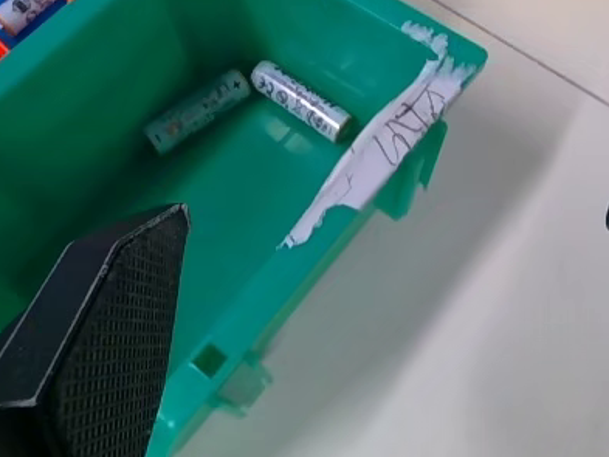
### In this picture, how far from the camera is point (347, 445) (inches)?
Point (347, 445) sits about 8.7 inches away.

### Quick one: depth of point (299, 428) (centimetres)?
The camera is 22.3 centimetres from point (299, 428).

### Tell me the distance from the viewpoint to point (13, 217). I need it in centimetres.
About 21.4 centimetres from the camera.

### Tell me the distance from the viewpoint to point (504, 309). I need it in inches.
Looks like 9.4 inches.

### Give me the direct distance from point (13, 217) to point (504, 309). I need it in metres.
Estimated: 0.184 metres.

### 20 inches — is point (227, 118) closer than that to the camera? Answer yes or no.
yes

